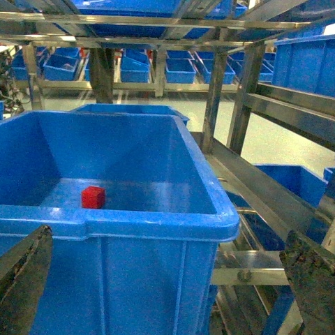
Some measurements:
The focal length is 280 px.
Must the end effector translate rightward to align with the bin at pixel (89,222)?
no
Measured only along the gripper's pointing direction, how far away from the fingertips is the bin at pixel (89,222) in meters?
0.08 m
